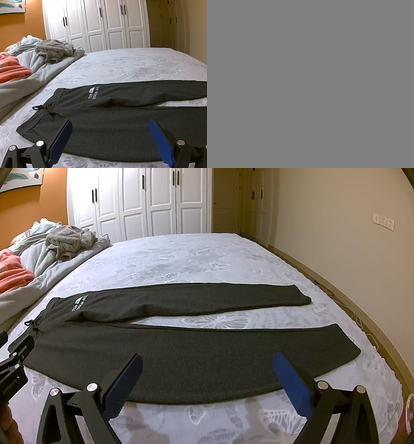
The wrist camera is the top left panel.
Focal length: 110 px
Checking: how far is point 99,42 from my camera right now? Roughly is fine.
218 centimetres.
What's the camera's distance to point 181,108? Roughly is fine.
28 centimetres.
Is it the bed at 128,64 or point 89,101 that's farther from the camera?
The bed at 128,64.
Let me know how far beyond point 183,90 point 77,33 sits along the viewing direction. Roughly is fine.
180 centimetres.
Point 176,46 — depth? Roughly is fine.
288 centimetres.
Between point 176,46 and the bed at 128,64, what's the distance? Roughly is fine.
324 centimetres.
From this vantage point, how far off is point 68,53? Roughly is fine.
125 centimetres.
